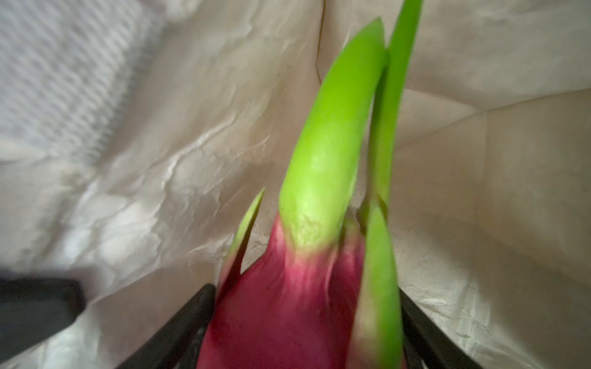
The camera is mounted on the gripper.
Can you tell how far the spot at <231, 262> is from the camera in centimeters?
9 cm

Tell me the depth offset from the spot at <58, 34> to the spot at <394, 327>. Use centimeters.
2 cm

what's the real distance the spot at <58, 34> to the spot at <231, 262>
Use centimeters.
8 cm

Estimate how far from the lens the spot at <391, 276> is. Use centimeters.
7 cm

How far away does the spot at <395, 327> sit from the point where this was shot in centimeters?
6 cm

What depth would a depth sensor at the camera report for the spot at <171, 351> in centimeters?
6 cm

From the camera, how far is the spot at <283, 191> in centimeters?
7 cm

